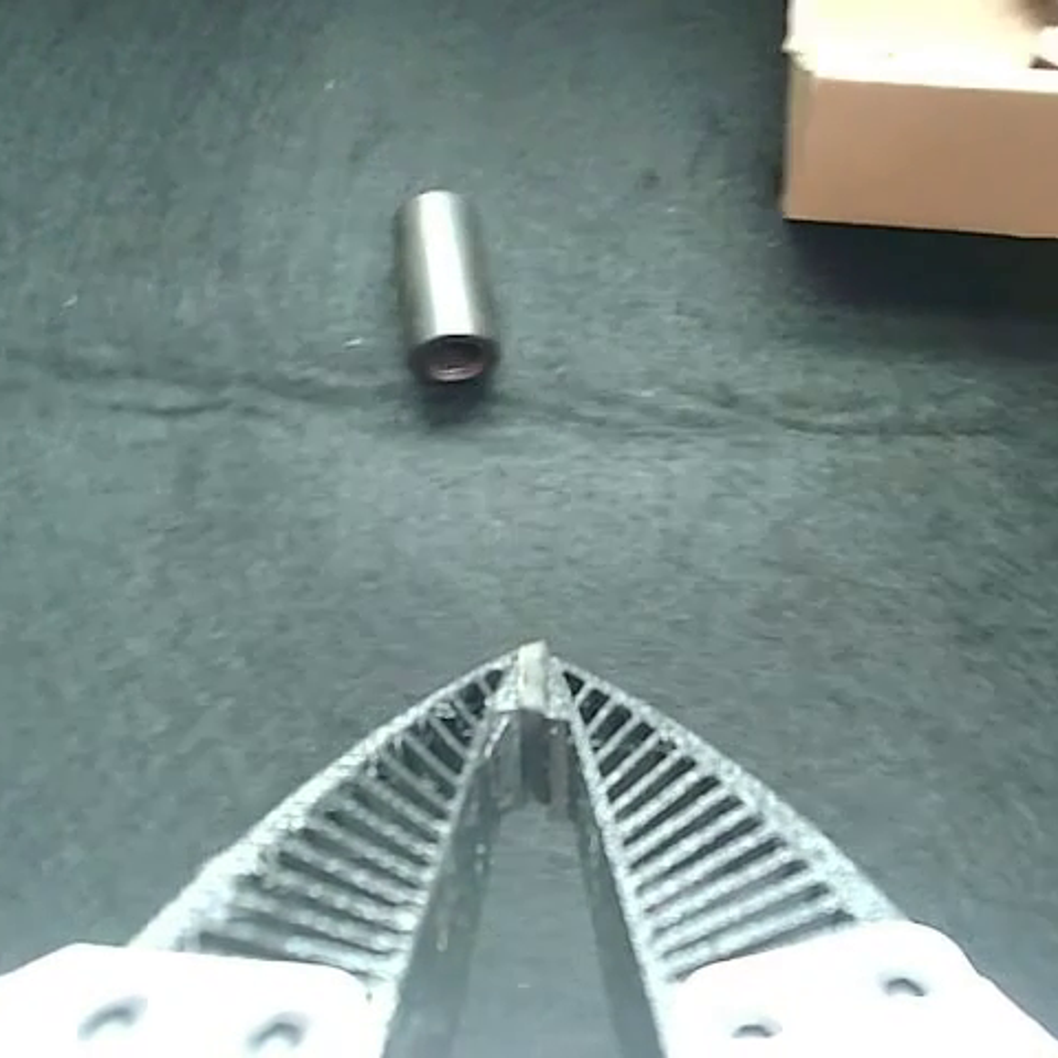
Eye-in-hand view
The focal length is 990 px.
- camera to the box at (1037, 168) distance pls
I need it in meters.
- Approx. 0.184 m
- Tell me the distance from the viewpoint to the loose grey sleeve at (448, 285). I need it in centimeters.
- Approx. 18.1 cm
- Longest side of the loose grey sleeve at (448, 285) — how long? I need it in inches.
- Approx. 1.5 in
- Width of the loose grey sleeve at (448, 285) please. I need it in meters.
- Approx. 0.016 m
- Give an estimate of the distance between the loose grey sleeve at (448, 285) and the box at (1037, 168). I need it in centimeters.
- Approx. 11.0 cm
